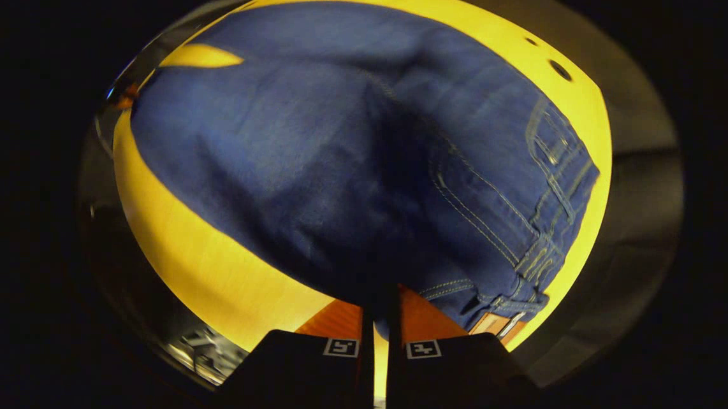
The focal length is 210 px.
- does pixel (343, 114) sit further than 320 mm away from the lens
(yes/no)
- No
- What's the z-distance of pixel (472, 99) from the camera?
- 132 mm
- Depth-wise, which is further back, pixel (433, 335) or pixel (505, 181)?
- Pixel (505, 181)
- I'd like the distance from the camera to pixel (410, 252).
- 128 mm
- Distance of pixel (328, 109) relative to pixel (505, 181)?
- 151 mm
- Please report the distance between the lens and pixel (328, 109).
- 144 mm
